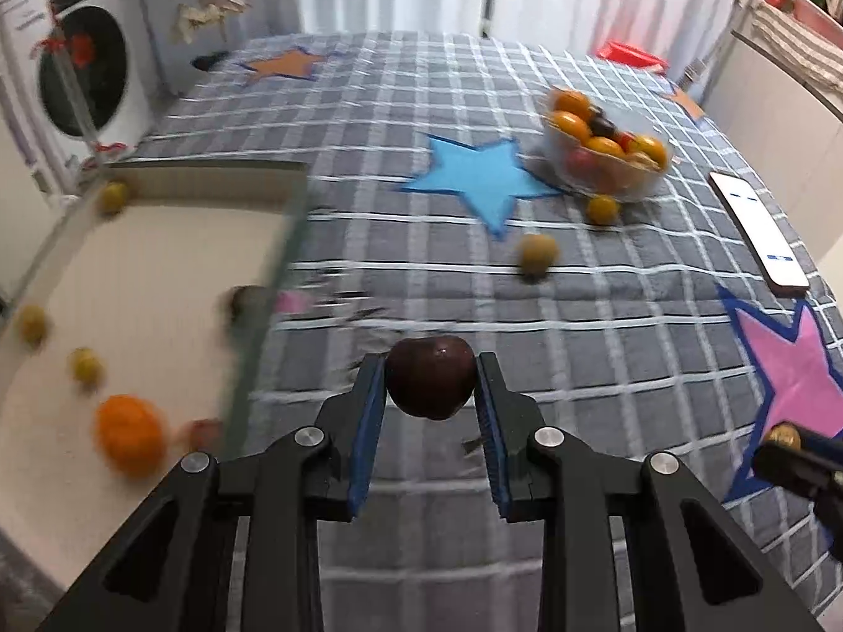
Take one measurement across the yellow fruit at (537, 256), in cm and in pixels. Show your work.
Actual size ≈ 2.4 cm
Endpoints: (518, 255), (557, 258)
Apparent size = √((557 - 518)² + (258 - 255)²) = 39 px
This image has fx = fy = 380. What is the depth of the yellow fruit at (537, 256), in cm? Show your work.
Depth = focal length · actual size / apparent size = 380 · 2.4 / 39 = 23.4 cm
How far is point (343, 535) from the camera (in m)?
0.13
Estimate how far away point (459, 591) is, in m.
0.12
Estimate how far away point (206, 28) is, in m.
1.11
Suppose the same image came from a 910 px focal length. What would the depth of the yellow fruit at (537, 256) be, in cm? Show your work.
Depth = focal length · actual size / apparent size = 910 · 2.4 / 39 = 56.0 cm
